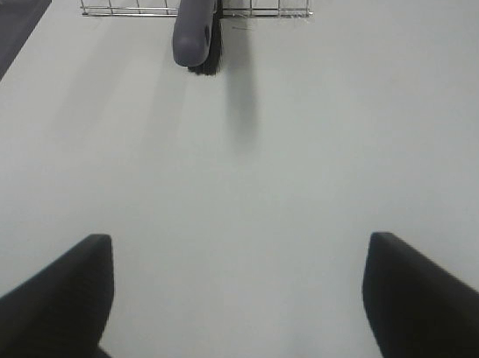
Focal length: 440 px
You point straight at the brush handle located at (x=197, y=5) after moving 0.028 m to the left and 0.054 m up.
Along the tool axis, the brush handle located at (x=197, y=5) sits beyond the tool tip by 0.286 m.
